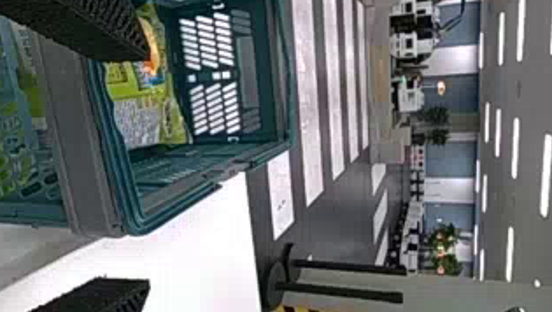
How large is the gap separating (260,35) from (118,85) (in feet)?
0.61

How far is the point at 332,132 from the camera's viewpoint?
165.15 inches

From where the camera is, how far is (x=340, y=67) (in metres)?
4.58

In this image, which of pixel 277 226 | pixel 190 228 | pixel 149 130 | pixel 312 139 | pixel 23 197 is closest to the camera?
pixel 23 197

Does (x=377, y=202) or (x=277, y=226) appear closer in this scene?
(x=277, y=226)

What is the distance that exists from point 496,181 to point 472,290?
8151mm

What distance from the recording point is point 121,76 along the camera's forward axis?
36.8 centimetres

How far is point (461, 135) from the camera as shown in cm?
1330.8

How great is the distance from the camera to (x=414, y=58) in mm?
9701

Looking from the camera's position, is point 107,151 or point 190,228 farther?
point 190,228

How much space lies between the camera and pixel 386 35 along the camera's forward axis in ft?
24.21

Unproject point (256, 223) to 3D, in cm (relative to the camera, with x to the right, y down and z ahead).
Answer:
(-12.4, 44.2, 247.8)

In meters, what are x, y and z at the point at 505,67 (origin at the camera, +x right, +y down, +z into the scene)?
(5.408, -2.091, 8.765)

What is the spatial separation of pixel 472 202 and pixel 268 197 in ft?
42.39

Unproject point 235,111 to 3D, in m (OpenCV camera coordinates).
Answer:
(-0.053, -0.059, 0.513)

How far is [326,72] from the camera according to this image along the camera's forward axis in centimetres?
398.2

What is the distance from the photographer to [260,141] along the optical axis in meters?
0.50

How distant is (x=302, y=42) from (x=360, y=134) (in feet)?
8.86

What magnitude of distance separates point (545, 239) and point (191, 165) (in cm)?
663.6

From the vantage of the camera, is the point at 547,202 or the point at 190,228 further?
the point at 547,202

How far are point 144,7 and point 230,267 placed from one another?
428 millimetres

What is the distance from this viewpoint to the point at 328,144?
4096mm

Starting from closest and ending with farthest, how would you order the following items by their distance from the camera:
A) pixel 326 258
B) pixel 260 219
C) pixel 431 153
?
pixel 260 219
pixel 326 258
pixel 431 153
